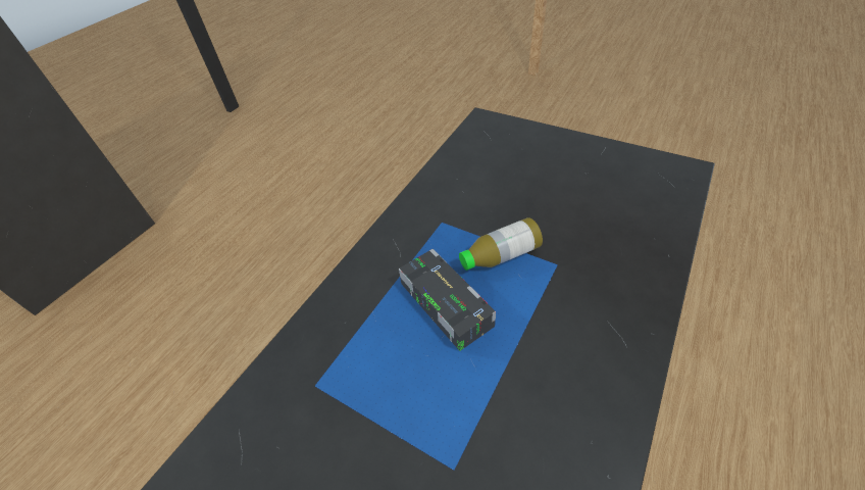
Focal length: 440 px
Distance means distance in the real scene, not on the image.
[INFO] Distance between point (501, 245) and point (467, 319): 0.141 m
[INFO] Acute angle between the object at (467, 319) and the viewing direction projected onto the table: 32°
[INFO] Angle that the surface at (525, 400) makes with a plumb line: 90°
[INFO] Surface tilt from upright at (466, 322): 90°
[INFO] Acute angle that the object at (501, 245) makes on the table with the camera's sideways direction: 25°
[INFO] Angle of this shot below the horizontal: 48°
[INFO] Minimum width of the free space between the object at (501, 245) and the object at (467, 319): 0.026 m
